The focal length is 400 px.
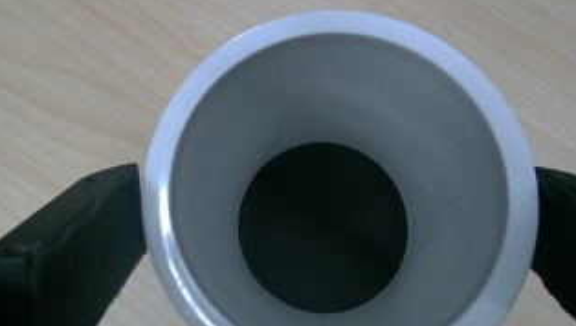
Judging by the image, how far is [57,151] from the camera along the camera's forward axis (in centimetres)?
19.6

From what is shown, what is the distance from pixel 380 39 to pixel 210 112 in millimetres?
42

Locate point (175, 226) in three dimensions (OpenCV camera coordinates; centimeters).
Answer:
(-2.3, 1.3, 8.4)

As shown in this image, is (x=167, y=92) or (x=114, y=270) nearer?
(x=114, y=270)

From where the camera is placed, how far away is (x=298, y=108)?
4.88 inches

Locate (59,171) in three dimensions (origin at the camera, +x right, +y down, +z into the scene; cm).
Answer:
(-11.0, 0.4, 19.3)

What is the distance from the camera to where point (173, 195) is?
85 mm

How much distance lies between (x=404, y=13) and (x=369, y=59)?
13.3cm

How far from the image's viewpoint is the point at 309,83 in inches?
4.20

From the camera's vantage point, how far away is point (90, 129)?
0.199 m

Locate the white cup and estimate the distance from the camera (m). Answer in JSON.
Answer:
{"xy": [340, 189], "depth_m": 0.160}

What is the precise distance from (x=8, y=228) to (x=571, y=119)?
27.1 cm

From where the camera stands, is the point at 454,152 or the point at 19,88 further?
the point at 19,88

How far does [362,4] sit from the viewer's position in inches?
8.28

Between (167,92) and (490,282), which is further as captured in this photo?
(167,92)

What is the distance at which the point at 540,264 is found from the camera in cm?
8.3

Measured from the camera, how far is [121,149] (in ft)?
0.639

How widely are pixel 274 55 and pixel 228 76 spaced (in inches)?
0.47
